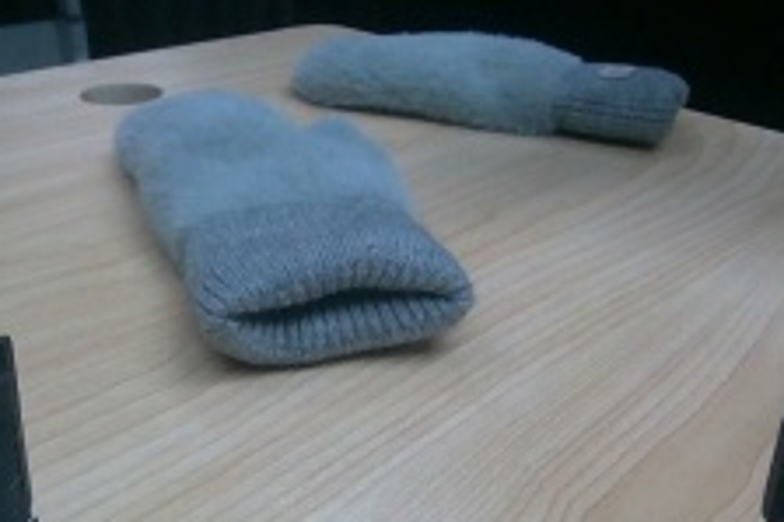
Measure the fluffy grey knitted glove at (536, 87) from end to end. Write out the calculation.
Real size ≈ 21.0 cm
Edges: (306, 59), (681, 106)
Size in pixels = √((681 - 306)² + (106 - 59)²) = 378 px
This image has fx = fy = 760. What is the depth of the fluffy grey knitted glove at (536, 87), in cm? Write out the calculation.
Distance = focal length · real size / size in pixels = 760 · 21.0 / 378 = 42.2 cm
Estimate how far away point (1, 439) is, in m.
0.083
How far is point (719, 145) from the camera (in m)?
0.418
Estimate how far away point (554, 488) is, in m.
0.188
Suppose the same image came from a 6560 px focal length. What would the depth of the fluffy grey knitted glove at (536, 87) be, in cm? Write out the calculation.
Distance = focal length · real size / size in pixels = 6560 · 21.0 / 378 = 364.4 cm
